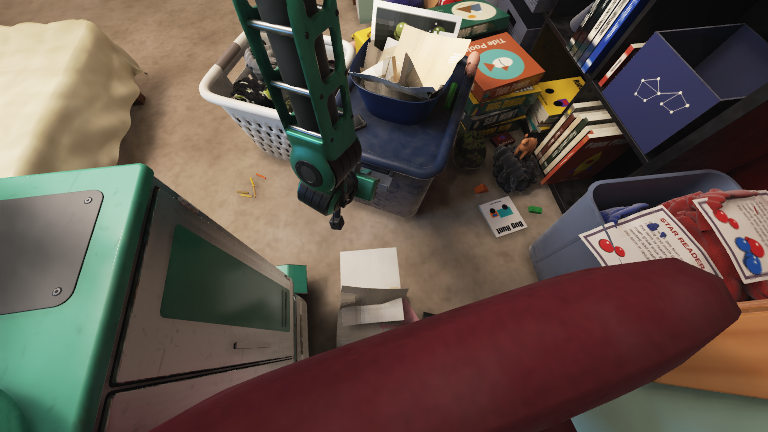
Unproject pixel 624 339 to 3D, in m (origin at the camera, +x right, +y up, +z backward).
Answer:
(0.108, -0.056, -0.122)

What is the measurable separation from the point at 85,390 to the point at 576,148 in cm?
120.0

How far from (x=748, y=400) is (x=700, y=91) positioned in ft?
2.16

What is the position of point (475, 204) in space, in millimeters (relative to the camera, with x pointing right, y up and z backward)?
(382, 48, -1128)

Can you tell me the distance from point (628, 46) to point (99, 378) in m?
1.27

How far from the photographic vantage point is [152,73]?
1.44 meters

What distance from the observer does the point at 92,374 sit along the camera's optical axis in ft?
0.64

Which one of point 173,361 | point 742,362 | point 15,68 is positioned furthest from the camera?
point 15,68

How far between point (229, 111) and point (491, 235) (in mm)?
1078

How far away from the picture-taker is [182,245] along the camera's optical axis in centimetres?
30.6

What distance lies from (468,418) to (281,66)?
1.064ft

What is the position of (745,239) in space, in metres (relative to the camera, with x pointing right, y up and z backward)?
(0.775, -0.050, -0.580)

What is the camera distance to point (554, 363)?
116mm

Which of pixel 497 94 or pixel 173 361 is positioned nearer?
pixel 173 361

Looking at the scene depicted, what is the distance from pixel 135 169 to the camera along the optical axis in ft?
0.87

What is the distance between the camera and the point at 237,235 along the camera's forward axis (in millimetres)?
1060

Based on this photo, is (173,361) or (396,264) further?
(396,264)

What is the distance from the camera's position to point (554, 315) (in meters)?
0.13

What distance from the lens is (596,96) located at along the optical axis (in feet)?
3.18

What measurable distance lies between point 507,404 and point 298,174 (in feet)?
1.18

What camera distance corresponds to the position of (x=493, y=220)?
3.560 ft

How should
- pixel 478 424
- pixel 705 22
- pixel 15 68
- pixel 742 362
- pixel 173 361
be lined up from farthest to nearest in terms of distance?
1. pixel 15 68
2. pixel 705 22
3. pixel 742 362
4. pixel 173 361
5. pixel 478 424

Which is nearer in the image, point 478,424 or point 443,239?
point 478,424
